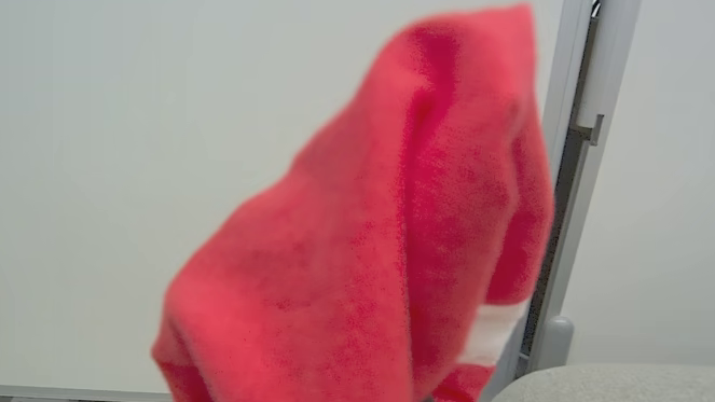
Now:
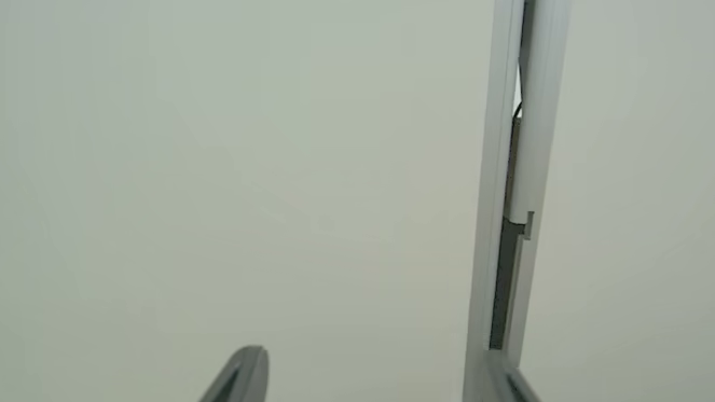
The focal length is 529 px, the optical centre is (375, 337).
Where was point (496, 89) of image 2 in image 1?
out of view
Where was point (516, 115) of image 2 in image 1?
[595, 7]
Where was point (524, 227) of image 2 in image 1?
[591, 132]
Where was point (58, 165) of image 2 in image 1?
[120, 42]
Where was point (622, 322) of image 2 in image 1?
[682, 242]
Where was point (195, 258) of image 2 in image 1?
[252, 147]
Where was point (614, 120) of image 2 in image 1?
[701, 17]
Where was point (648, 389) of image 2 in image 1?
[699, 314]
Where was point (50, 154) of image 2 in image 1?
[112, 30]
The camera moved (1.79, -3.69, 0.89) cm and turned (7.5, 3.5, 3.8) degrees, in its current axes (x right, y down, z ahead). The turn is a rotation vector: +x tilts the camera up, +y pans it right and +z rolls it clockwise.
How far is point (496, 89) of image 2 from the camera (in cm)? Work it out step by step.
In image 1: out of view, so can't triangulate
Depth by eye ≈ 57.6 cm
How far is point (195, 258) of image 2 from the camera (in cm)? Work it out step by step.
In image 1: (252, 147)
Lens distortion: small
Without the rotation = (252, 147) rotated by (-7.5, -3.5, -3.8) degrees = (213, 229)
Shift in y = 229 - 258 = -29 px
Pixels from centre = 229 - 337 = -108 px
Depth = (focal length * move down - pixels from centre * move ahead) / shift = (529 * (-3.69) - (-108) * 0.89) / (-29) = (-1952.01 - (-96.12)) / (-29) = -1855.89 / (-29) = 64.0 cm
